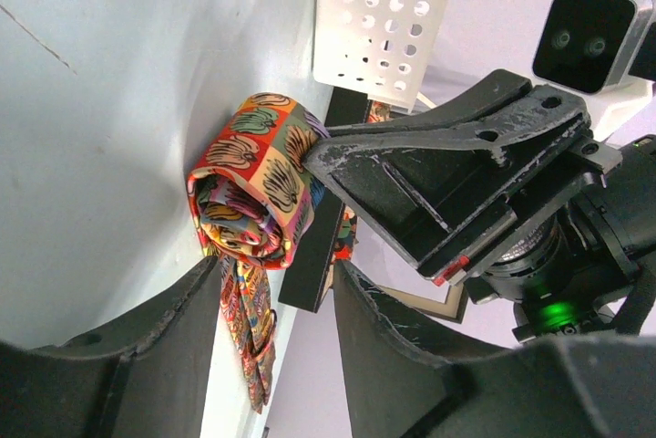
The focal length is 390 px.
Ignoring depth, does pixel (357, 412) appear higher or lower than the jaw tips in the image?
lower
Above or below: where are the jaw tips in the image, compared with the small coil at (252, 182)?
below
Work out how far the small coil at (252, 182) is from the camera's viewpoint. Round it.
13 cm
